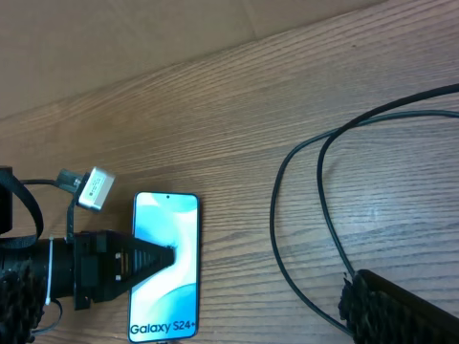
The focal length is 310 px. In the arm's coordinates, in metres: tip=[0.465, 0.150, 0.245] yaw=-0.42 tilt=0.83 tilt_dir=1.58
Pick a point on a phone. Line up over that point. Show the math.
Phone: pixel (163, 297)
Spot straight below the gripper: (306, 274)
Error right in the image ≈ -0.151 m
Error up in the image ≈ -0.026 m
Image right, in the arm's axes = (cos(yaw), sin(yaw)) = (cos(-0.42), sin(-0.42)) = (0.913, -0.408)
Image up, in the arm's axes = (-sin(yaw), cos(yaw)) = (0.408, 0.913)
Move = error right × image right + error up × image up = -0.151 × (0.913, -0.408) + (-0.026) × (0.408, 0.913) = (-0.148, 0.038) m
New position = tip + move = (0.465, 0.150) + (-0.148, 0.038) = (0.317, 0.188) m
Length of the move = √((-0.148)² + 0.038²) = 0.153 m
Lined up already (within 0.02 m)? 0.153 ≥ 0.02, so no
